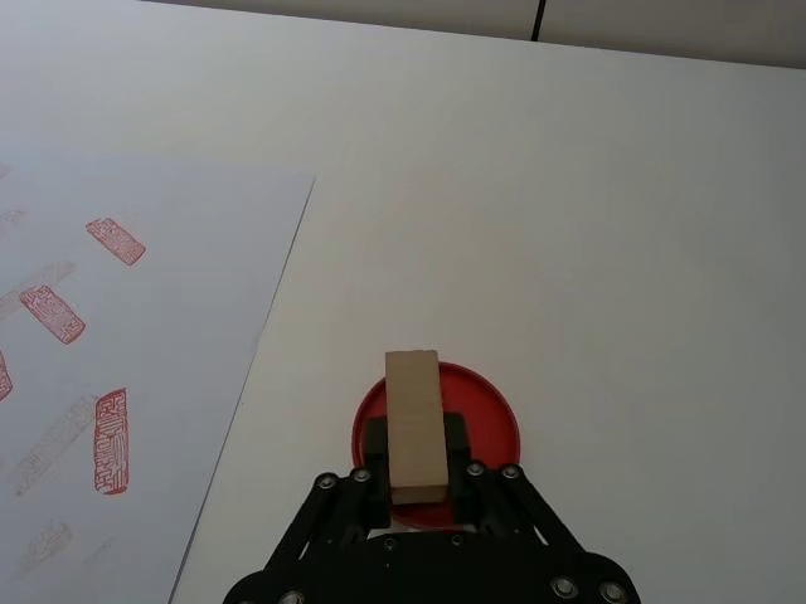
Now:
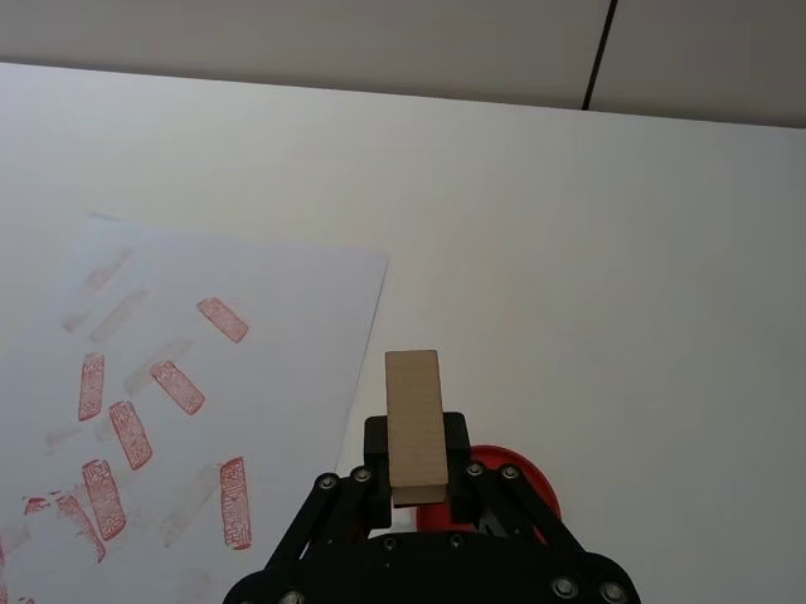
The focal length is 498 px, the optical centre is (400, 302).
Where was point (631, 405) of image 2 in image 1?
[579, 330]
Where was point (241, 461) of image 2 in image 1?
[123, 393]
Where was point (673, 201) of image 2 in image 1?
[622, 129]
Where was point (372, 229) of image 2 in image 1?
[296, 150]
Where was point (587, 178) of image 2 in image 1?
[533, 104]
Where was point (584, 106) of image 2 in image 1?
[534, 37]
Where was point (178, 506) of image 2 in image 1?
[38, 447]
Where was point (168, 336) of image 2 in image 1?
[46, 259]
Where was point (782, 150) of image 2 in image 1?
[732, 84]
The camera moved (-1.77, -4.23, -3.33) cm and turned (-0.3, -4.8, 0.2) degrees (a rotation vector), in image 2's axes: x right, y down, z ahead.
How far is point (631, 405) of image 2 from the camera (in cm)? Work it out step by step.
Match in image 1: (579, 330)
Lens distortion: small
Corrected for the turn = (579, 330) rotated by (0.3, 4.8, -0.2) degrees = (628, 328)
Shift in y = 328 - 405 = -77 px
Pixels from centre = 328 - 302 = 26 px
Depth = (focal length * move down - pixels from centre * move ahead) / shift = (498 * (-4.23) - 26 * (-3.33)) / (-77) = (-2106.54 - (-86.58)) / (-77) = -2019.96 / (-77) = 26.2 cm
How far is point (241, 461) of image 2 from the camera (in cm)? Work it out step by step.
Match in image 1: (123, 393)
Lens distortion: small
Corrected for the turn = (123, 393) rotated by (0.3, 4.8, -0.2) degrees = (176, 387)
Shift in y = 387 - 461 = -74 px
Pixels from centre = 387 - 302 = 85 px
Depth = (focal length * move down - pixels from centre * move ahead) / shift = (498 * (-4.23) - 85 * (-3.33)) / (-74) = (-2106.54 - (-283.05)) / (-74) = -1823.49 / (-74) = 24.6 cm
